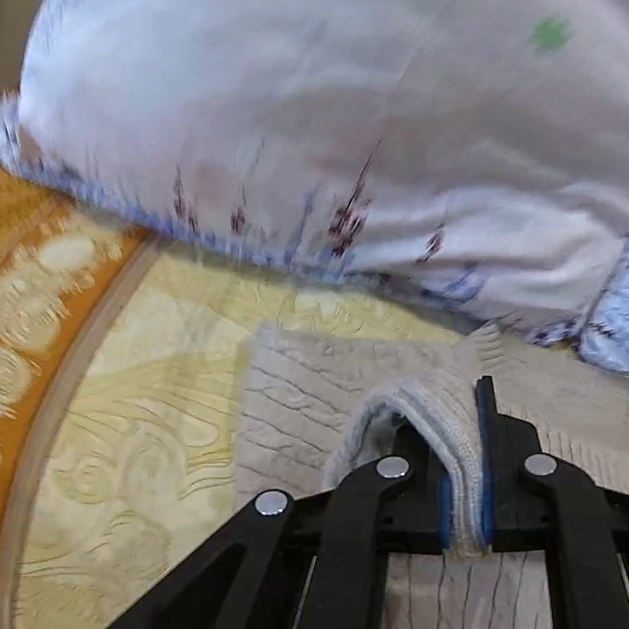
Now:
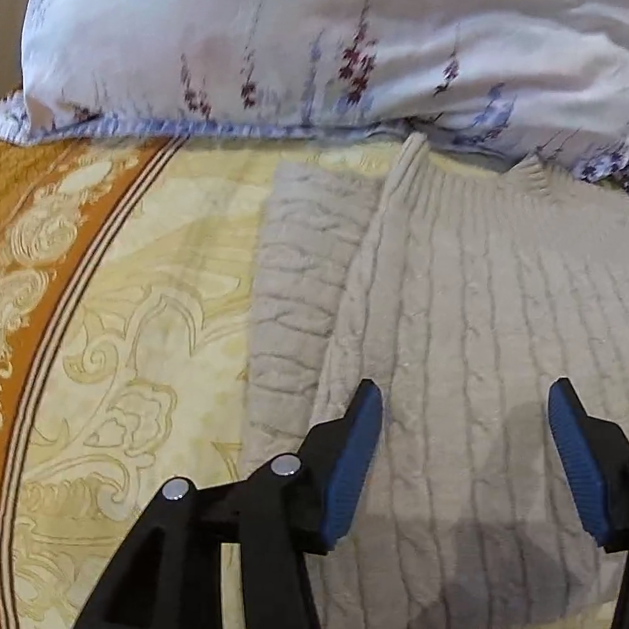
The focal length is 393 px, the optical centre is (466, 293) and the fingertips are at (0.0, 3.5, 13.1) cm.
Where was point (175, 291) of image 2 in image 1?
[159, 430]
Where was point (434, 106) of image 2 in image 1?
[411, 269]
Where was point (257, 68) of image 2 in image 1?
[250, 204]
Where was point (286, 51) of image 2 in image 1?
[281, 196]
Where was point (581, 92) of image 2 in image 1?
[550, 272]
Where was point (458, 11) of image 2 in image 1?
[454, 181]
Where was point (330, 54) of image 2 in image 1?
[322, 210]
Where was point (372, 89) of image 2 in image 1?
[356, 247]
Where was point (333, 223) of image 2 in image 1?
[307, 403]
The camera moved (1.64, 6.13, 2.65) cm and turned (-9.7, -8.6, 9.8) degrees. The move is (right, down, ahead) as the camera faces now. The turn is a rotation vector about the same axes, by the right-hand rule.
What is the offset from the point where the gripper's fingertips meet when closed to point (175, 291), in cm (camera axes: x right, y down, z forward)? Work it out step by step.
Same point in image 1: (159, 430)
Lens distortion: too large to triangulate
Depth ≈ 13.6 cm
Right of the camera ≈ -12.6 cm
Down from the camera ≈ -0.1 cm
Offset = (right, down, depth) - fingertips = (-12.6, -0.1, 13.6) - (0.0, 3.5, 13.1) = (-12.6, -3.6, 0.5) cm
Would the fingertips close on that exact spot? no
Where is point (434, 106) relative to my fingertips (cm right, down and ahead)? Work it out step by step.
Same point in image 1: (411, 269)
Lens distortion: too large to triangulate
Depth ≈ 22.2 cm
Right of the camera ≈ -2.0 cm
Down from the camera ≈ -11.6 cm
Offset = (right, down, depth) - fingertips = (-2.0, -11.6, 22.2) - (0.0, 3.5, 13.1) = (-2.0, -15.1, 9.1) cm
Would the fingertips close on that exact spot? no
